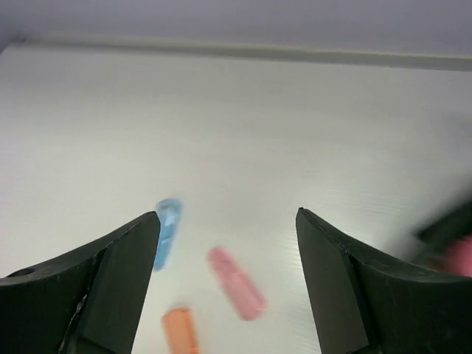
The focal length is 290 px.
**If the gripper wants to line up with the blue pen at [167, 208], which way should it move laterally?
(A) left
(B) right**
A

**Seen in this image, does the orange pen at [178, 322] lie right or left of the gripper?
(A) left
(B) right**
A

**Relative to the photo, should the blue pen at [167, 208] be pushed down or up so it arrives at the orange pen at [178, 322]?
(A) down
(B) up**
A

